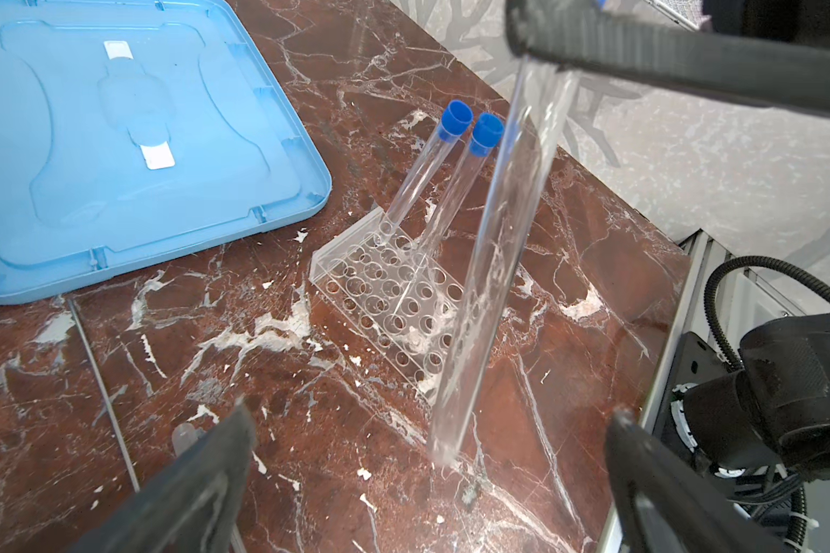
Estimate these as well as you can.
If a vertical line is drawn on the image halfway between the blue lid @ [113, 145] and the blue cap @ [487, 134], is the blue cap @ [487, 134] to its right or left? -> right
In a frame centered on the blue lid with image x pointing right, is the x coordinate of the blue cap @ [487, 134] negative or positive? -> positive
